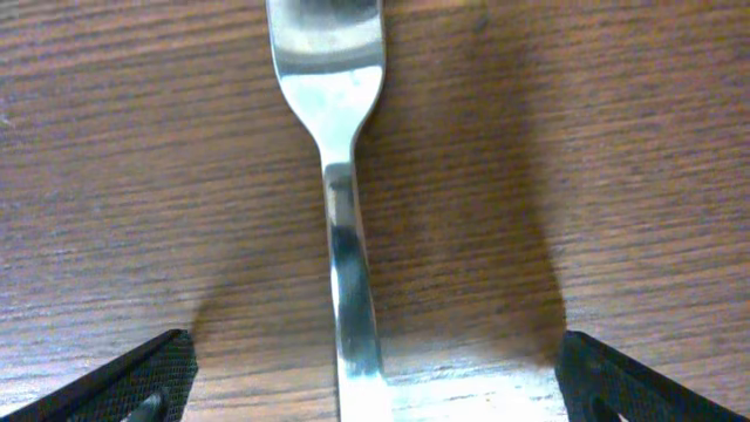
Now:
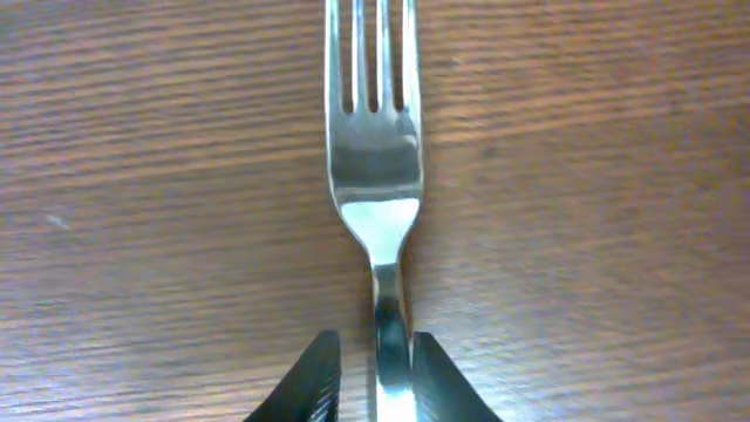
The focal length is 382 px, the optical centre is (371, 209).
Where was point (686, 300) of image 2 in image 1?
[709, 192]
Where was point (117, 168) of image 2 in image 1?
[58, 55]
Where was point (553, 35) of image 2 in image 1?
out of view
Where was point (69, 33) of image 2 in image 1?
out of view
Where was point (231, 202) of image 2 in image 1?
[186, 89]
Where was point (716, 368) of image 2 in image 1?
[739, 268]
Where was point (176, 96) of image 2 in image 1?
out of view
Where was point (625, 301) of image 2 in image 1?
[637, 194]
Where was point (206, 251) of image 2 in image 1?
[164, 146]
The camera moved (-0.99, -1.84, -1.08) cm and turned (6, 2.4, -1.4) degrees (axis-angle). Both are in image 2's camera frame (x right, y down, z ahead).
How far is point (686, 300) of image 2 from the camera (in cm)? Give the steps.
Match in image 1: (709, 192)
Lens distortion: small
Corrected for the turn = (709, 192) rotated by (-6, -2.4, 1.4) degrees = (682, 240)
Parallax in y = 240 − 300 = -60 px
Pixels from centre = 240 − 209 = 31 px
Depth = (focal length × move down − pixels from centre × move ahead) ÷ parallax = (382 × (-1.84) − 31 × (-1.08)) ÷ (-60) = (-702.88 − (-33.48)) ÷ (-60) = -669.4 ÷ (-60) = 11.2 cm
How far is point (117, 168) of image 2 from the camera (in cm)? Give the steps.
Match in image 1: (58, 55)
Lens distortion: small
Corrected for the turn = (58, 55) rotated by (-6, -2.4, 1.4) degrees = (46, 88)
Parallax in y = 88 − 168 = -80 px
Pixels from centre = 88 − 209 = -121 px
Depth = (focal length × move down − pixels from centre × move ahead) ÷ parallax = (382 × (-1.84) − (-121) × (-1.08)) ÷ (-80) = (-702.88 − 130.68) ÷ (-80) = -833.56 ÷ (-80) = 10.4 cm
